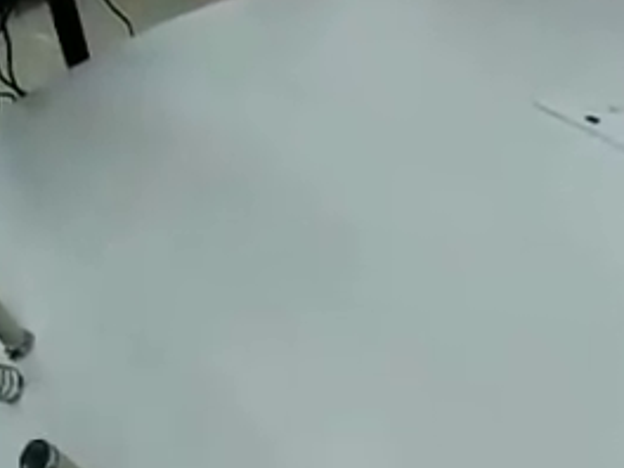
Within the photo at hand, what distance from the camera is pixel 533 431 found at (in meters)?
0.147

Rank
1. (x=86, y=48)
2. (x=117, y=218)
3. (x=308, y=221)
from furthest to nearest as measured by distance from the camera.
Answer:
1. (x=86, y=48)
2. (x=117, y=218)
3. (x=308, y=221)

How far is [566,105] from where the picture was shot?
322 mm

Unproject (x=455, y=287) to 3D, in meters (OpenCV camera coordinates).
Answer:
(0.059, 0.021, 0.200)

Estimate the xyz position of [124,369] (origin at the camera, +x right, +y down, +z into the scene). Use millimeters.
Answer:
(-79, 50, 190)

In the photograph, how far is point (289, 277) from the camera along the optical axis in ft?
0.703

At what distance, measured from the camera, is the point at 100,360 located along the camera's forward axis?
0.642 ft

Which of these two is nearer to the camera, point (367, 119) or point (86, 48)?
point (367, 119)

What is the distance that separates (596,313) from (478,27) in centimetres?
36.3

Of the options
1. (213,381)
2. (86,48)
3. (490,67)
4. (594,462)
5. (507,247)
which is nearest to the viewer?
(594,462)

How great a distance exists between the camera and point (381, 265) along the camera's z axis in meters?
0.213

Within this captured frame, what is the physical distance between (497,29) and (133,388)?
44.6cm

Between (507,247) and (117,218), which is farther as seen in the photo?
(117,218)

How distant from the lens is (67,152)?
0.347m

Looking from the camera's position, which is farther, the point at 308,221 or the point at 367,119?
the point at 367,119

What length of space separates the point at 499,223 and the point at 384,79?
0.175 metres

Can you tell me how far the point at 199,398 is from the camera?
175 millimetres

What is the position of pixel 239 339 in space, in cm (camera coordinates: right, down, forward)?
(-2.9, 4.0, 19.3)

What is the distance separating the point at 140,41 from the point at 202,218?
379 mm

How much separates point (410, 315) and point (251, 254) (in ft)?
0.260

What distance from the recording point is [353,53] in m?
0.404

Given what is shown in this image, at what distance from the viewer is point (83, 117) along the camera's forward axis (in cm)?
39.0

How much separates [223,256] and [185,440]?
91mm
